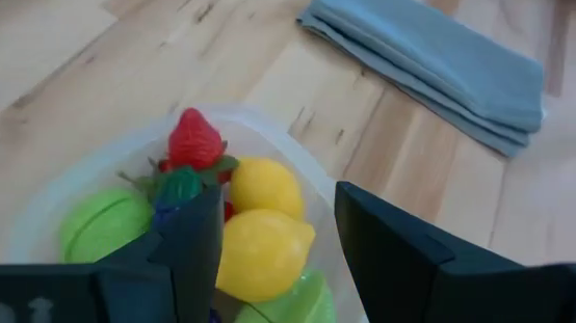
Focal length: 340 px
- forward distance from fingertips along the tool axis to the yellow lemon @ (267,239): 1.4 in
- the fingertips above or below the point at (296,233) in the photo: above
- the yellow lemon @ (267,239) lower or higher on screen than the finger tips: lower
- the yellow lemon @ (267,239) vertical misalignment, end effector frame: 1.7 in down
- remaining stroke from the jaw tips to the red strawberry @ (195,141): 3.2 in
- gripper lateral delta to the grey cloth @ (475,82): 8.1 in to the right
